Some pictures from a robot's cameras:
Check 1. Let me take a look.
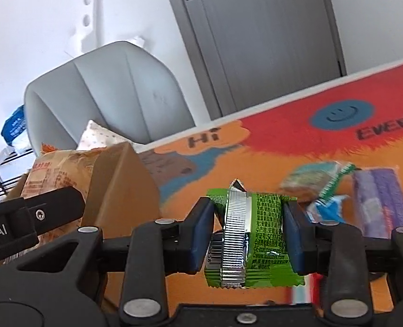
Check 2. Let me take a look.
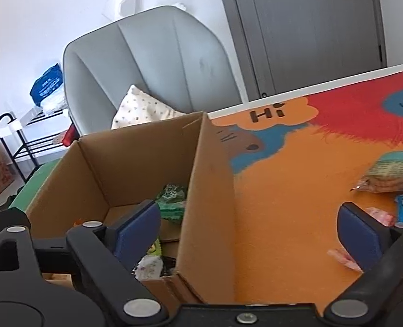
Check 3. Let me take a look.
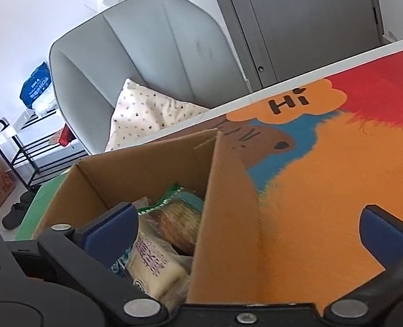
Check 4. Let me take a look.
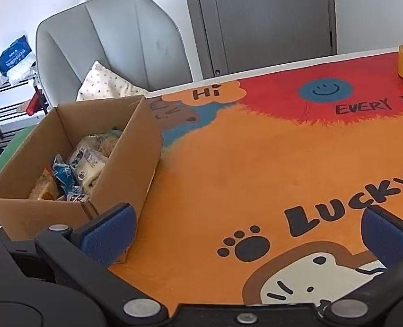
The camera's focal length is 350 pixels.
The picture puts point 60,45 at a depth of 0.947 meters.
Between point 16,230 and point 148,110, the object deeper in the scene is point 148,110.
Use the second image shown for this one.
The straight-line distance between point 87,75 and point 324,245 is 0.777 meters.
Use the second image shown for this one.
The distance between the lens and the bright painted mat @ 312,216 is 0.317 meters.
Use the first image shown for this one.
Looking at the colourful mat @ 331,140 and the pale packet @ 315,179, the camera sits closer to the pale packet.
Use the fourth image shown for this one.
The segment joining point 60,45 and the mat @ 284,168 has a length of 0.812 meters.
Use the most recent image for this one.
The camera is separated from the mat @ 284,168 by 0.435 meters.
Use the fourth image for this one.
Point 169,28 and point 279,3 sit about 1.129 meters from each other.
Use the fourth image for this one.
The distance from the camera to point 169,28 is 1.024 meters.
